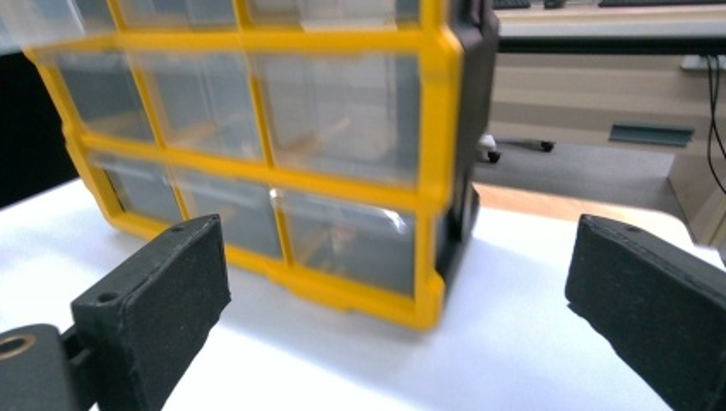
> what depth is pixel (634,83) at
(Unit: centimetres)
108.2cm
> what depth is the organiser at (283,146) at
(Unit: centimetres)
26.5cm
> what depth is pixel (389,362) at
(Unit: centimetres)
26.4cm
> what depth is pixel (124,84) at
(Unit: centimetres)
31.3cm
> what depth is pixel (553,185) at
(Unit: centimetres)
165.0cm
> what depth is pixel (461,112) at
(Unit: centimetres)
21.3cm
